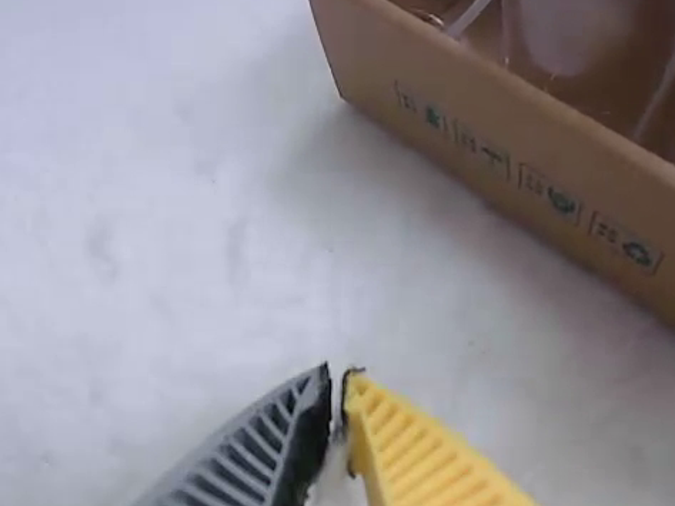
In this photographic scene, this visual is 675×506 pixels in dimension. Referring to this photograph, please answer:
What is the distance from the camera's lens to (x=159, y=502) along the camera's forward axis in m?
0.091

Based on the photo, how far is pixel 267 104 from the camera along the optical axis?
236 millimetres

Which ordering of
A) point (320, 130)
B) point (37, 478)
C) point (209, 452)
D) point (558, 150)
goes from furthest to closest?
point (320, 130) > point (37, 478) > point (558, 150) > point (209, 452)

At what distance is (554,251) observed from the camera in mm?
182

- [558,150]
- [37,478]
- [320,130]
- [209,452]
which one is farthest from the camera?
[320,130]

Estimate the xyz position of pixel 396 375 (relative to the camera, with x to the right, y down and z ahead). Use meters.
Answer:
(0.016, 0.033, 0.173)

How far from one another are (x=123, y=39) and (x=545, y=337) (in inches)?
8.07

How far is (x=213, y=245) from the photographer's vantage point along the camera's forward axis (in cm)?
20.8

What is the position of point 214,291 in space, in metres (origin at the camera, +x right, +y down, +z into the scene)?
(-0.037, 0.012, 0.199)

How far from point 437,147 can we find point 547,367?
0.241 ft

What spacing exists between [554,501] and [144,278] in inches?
5.37

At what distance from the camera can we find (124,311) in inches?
7.96

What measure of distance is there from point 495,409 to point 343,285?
5.7cm

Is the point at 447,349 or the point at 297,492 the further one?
the point at 447,349

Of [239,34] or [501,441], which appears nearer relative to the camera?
[501,441]

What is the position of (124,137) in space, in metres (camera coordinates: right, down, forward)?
(-0.076, -0.041, 0.241)

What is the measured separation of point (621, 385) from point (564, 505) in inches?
1.34

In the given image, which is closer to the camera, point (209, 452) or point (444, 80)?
point (209, 452)

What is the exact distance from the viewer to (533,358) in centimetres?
16.7

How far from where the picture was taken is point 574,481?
0.149m

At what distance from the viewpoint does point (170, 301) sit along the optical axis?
20.1 centimetres

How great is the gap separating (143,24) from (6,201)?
91mm

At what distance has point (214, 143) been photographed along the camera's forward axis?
9.09 inches
